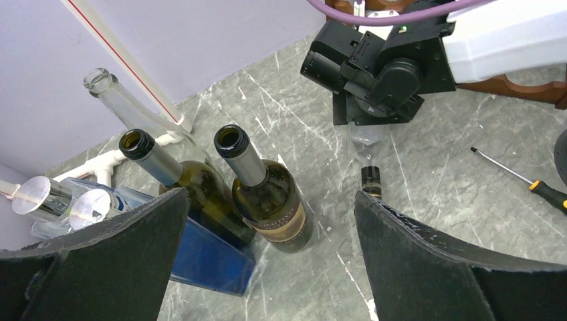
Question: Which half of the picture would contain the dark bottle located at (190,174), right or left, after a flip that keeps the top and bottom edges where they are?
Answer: Right

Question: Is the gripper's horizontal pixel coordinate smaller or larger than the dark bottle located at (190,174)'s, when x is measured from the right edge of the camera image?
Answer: Smaller

